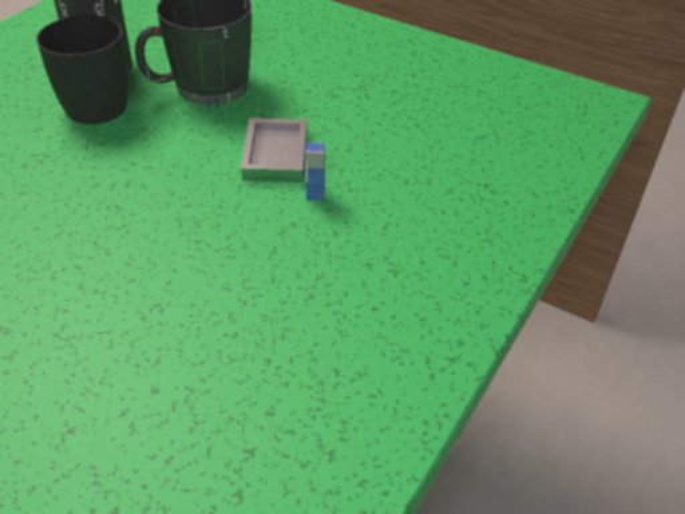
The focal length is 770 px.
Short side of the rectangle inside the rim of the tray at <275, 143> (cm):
4
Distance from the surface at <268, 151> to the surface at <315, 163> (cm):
9
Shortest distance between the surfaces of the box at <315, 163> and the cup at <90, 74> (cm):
22
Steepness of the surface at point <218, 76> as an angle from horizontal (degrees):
83
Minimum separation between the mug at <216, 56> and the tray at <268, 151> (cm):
5
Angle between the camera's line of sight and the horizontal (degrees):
44
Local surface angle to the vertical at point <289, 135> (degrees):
87
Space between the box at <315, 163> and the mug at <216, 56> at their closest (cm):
16
